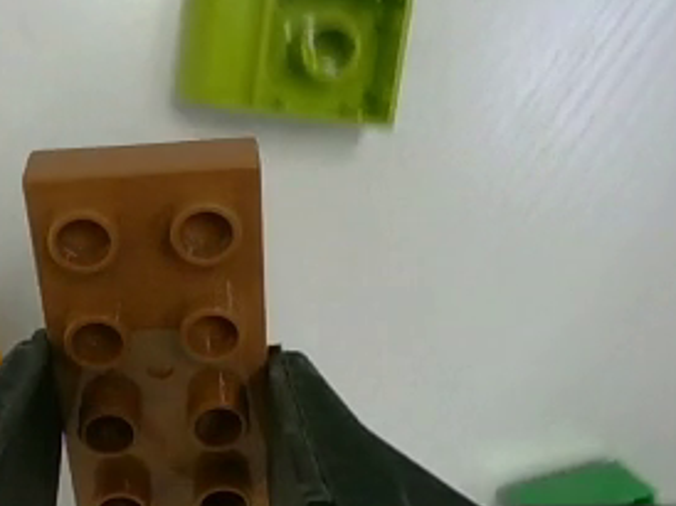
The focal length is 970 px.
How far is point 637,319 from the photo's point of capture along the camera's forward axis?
0.26 m

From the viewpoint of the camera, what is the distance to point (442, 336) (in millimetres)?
253

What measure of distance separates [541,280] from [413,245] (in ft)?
0.12

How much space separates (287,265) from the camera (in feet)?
0.79

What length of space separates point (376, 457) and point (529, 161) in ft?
0.53

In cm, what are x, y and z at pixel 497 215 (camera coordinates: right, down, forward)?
(3.9, -0.9, 25.0)

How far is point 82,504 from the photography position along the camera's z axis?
147 mm

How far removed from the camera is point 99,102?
0.22 meters

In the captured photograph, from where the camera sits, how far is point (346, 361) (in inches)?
9.81

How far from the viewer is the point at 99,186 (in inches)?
4.95

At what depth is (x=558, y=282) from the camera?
0.26 meters

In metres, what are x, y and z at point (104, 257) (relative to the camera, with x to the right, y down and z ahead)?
(-0.031, 0.001, 0.127)

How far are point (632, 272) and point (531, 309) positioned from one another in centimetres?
2.8

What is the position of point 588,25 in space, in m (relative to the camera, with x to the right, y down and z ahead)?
(0.060, -0.055, 0.245)

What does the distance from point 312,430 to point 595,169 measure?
166 mm

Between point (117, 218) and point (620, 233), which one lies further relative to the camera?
point (620, 233)

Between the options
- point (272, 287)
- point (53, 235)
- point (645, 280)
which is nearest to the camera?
point (53, 235)

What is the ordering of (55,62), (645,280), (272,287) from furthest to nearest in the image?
(645,280)
(272,287)
(55,62)

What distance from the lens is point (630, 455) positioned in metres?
0.27

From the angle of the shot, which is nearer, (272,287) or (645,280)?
(272,287)

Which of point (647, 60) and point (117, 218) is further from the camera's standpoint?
point (647, 60)

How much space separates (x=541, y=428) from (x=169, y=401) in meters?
0.15

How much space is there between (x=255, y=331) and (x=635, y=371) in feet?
0.52
